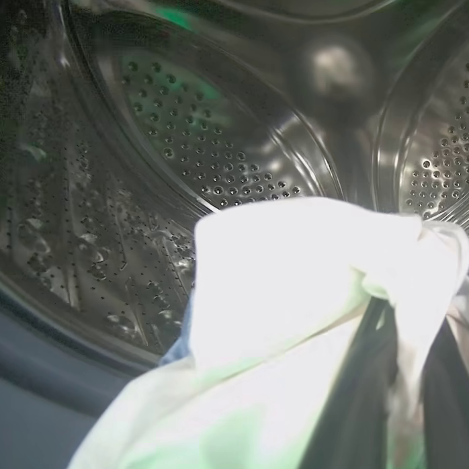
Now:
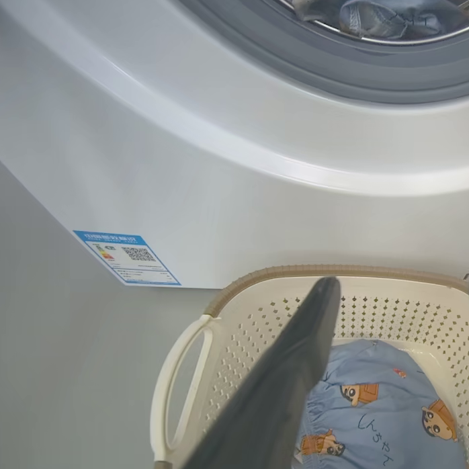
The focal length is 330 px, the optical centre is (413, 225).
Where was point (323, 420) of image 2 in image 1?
out of view
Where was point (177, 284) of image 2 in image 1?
out of view
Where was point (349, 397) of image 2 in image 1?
out of view
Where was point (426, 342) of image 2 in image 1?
out of view
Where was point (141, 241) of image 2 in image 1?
out of view
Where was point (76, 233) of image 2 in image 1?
out of view
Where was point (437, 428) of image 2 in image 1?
out of view
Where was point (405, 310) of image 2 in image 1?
out of view
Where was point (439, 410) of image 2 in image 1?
out of view
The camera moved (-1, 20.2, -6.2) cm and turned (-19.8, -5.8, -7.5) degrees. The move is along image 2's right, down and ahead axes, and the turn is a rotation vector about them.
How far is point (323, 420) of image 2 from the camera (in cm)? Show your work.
Same point in image 1: out of view, so can't triangulate
Estimated depth ≈ 34.4 cm
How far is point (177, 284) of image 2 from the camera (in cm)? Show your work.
Same point in image 1: out of view, so can't triangulate
Estimated depth ≈ 39.8 cm
